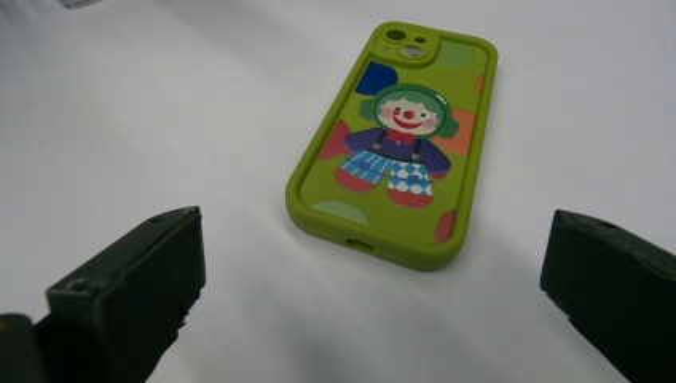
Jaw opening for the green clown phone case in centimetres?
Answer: 7.3
